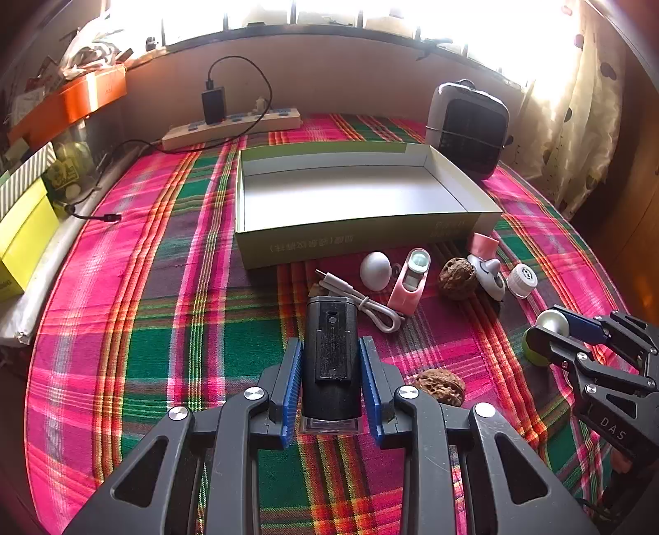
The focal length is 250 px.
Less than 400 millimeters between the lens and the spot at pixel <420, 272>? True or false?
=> True.
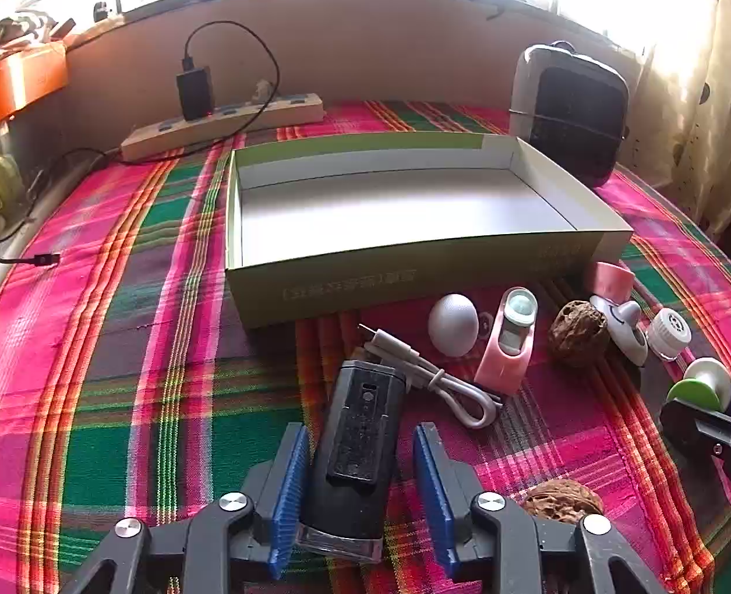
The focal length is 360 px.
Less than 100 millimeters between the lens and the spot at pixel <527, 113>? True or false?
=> False.
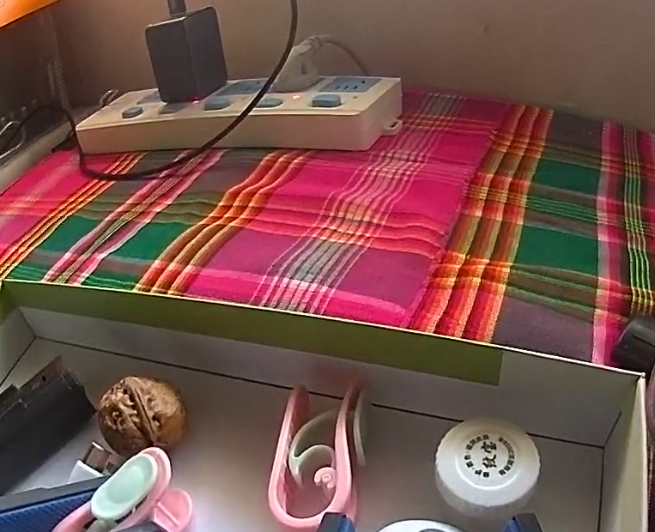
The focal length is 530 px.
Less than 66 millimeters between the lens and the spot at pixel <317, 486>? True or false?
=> False.
